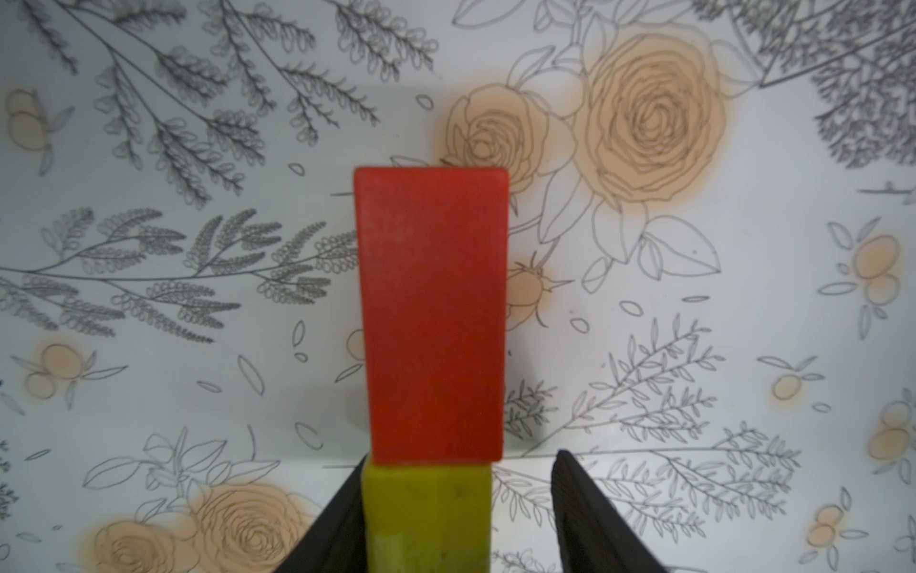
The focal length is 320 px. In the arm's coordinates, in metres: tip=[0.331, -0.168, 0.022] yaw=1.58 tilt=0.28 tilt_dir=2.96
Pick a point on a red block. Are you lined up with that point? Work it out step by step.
Red block: pixel (434, 387)
Going straight down, the gripper lands at: (463, 466)
Error right in the image ≈ -0.007 m
Error up in the image ≈ 0.036 m
Image right, in the arm's axes = (cos(yaw), sin(yaw)) = (cos(1.58), sin(1.58)) = (-0.009, 1.000)
Image up, in the arm's axes = (-sin(yaw), cos(yaw)) = (-1.000, -0.009)
Move = error right × image right + error up × image up = -0.007 × (-0.009, 1.000) + 0.036 × (-1.000, -0.009) = (-0.036, -0.007) m
Goal = tip + move = (0.331, -0.168) + (-0.036, -0.007) = (0.295, -0.175) m
Length of the move = √((-0.036)² + (-0.007)²) = 0.037 m
Lined up (within 0.02 m)? 0.037 ≥ 0.02, so no
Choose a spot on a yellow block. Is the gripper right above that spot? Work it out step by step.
Yellow block: pixel (424, 504)
Going straight down, the gripper lands at: (463, 466)
Error right in the image ≈ -0.010 m
Error up in the image ≈ 0.009 m, after correcting for the viewing angle (in raw pixels, the point is below the landing spot)
Image right, in the arm's axes = (cos(yaw), sin(yaw)) = (cos(1.58), sin(1.58)) = (-0.009, 1.000)
Image up, in the arm's axes = (-sin(yaw), cos(yaw)) = (-1.000, -0.009)
Move = error right × image right + error up × image up = -0.010 × (-0.009, 1.000) + 0.009 × (-1.000, -0.009) = (-0.009, -0.010) m
Goal = tip + move = (0.331, -0.168) + (-0.009, -0.010) = (0.322, -0.178) m
Length of the move = √((-0.009)² + (-0.010)²) = 0.013 m
Lined up (within 0.02 m)? 0.013 < 0.02, so yes
